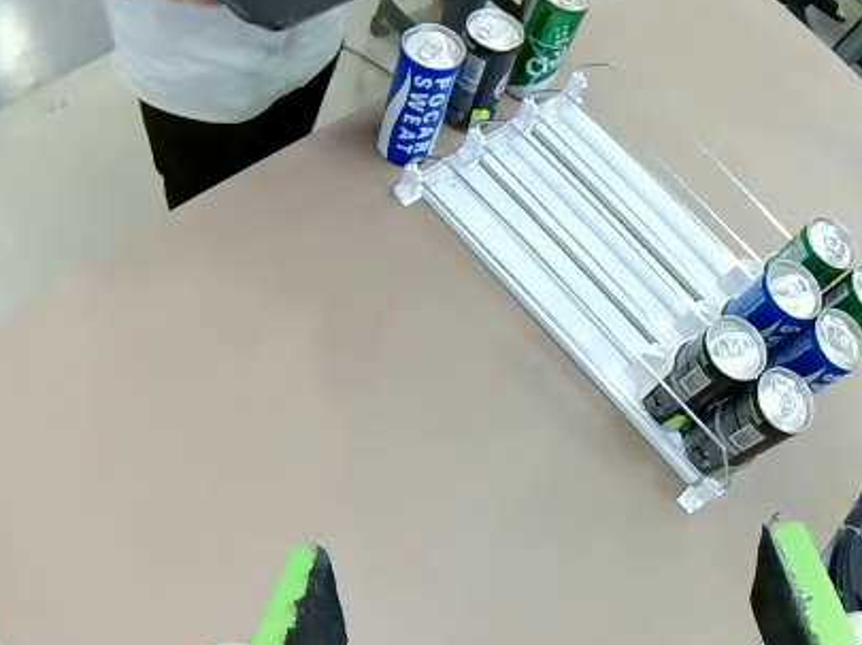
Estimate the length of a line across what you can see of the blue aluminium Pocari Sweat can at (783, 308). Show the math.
Real size ≈ 5.1 cm
Edge pixels: (756, 281), (803, 328)
Apparent size = √((803 - 756)² + (328 - 281)²) = 66 px
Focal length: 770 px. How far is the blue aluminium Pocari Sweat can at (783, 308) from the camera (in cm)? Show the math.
Distance = focal length × real size / apparent size = 770 × 5.1 / 66 = 59.5 cm
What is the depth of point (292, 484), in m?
0.543
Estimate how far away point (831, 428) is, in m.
0.699
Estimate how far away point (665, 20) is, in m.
0.897
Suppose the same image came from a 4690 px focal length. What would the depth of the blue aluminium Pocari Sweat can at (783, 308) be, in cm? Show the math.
Distance = focal length × real size / apparent size = 4690 × 5.1 / 66 = 362.4 cm
